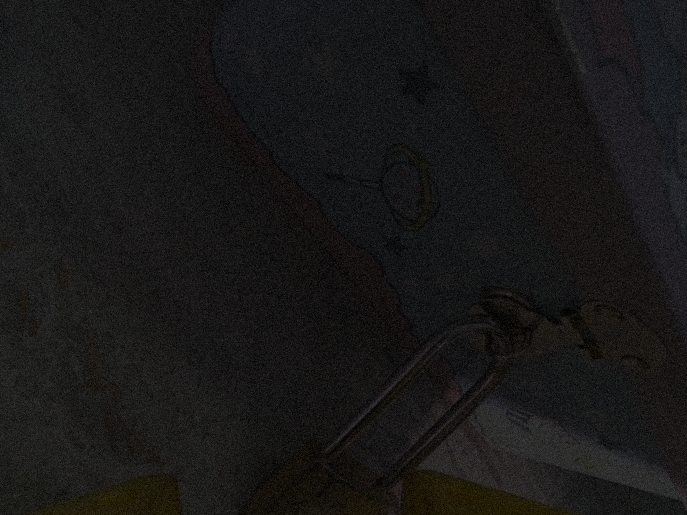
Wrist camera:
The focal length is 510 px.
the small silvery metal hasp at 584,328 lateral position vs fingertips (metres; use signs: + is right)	+0.058
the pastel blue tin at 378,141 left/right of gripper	right
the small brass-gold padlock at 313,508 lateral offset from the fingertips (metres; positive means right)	+0.006
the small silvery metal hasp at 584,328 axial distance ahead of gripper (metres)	0.019
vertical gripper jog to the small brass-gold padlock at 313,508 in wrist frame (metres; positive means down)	+0.018
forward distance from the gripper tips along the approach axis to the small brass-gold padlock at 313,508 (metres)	0.014
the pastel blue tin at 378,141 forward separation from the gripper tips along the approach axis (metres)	0.027
